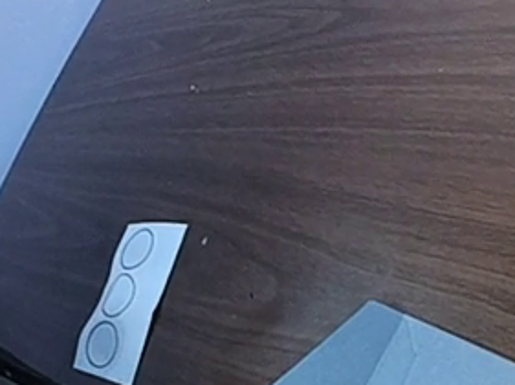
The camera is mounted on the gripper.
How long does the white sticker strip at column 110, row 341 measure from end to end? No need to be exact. 11 cm
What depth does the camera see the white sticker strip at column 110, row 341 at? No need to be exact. 42 cm
